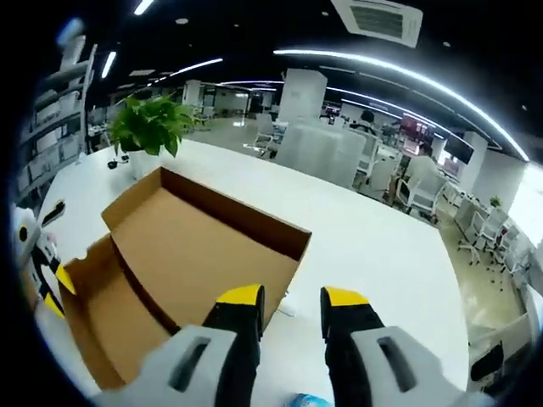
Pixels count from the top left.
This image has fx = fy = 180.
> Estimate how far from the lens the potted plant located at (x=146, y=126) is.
~40.4 centimetres
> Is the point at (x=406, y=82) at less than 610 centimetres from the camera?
yes
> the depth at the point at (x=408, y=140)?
~229.6 centimetres
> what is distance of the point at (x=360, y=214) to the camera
~58.3 centimetres
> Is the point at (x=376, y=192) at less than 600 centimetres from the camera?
yes
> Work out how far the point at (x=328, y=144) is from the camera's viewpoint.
~88.9 centimetres
